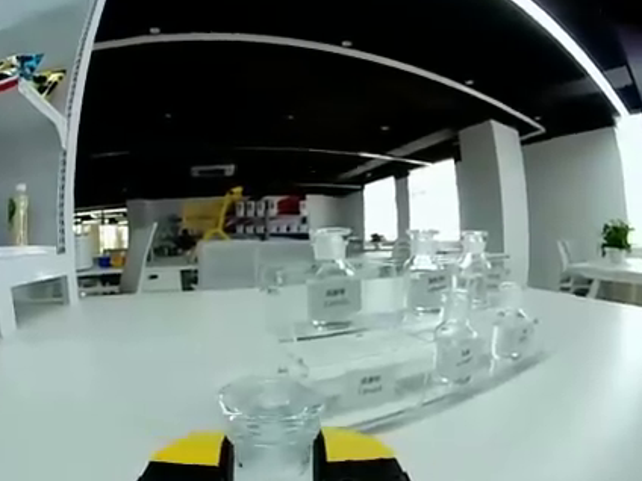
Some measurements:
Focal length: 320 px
need distance pixel (256, 301) to pixel (451, 100)
[A] 1.22 meters [B] 4.00 meters [C] 2.20 meters
Answer: B
Is pixel (451, 100) at less than 2 meters from the camera?
[A] No [B] Yes
Answer: A
Range to pixel (453, 173)?
[A] 2.60 meters [B] 5.00 meters [C] 9.63 meters
Answer: B
